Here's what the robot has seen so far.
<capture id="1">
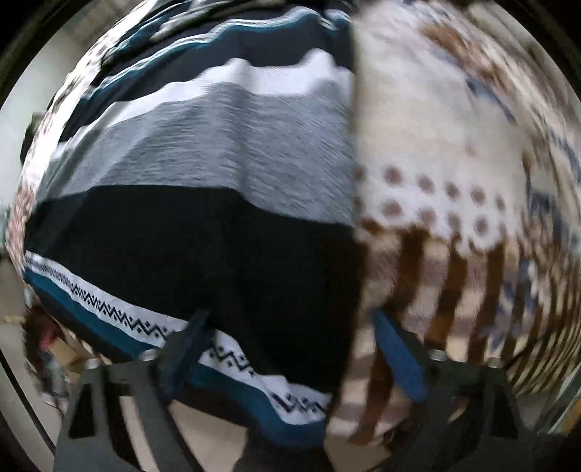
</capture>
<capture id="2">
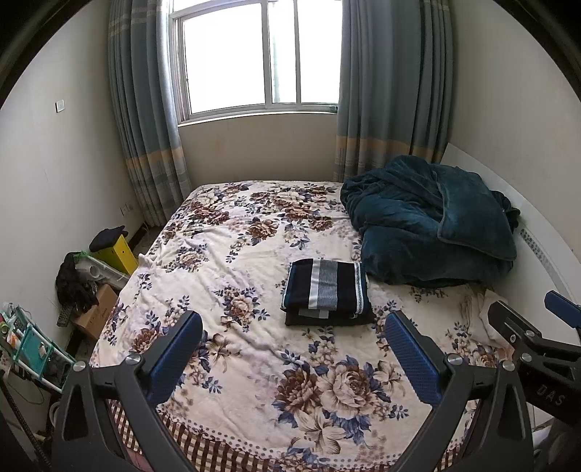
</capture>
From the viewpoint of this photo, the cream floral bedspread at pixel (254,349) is 661 millimeters away.
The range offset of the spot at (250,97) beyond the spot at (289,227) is 376 millimeters.
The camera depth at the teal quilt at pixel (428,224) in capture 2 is 756 millimeters.
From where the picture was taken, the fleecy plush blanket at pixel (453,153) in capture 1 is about 112 millimeters away.
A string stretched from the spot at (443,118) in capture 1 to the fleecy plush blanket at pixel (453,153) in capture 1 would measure 29 millimeters.
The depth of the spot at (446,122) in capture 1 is 113 millimeters.
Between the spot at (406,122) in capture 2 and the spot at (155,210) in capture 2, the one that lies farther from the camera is the spot at (155,210) in capture 2.
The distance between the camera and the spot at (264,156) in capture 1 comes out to 116 millimeters.
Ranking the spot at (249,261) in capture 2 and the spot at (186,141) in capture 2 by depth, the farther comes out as the spot at (186,141) in capture 2.
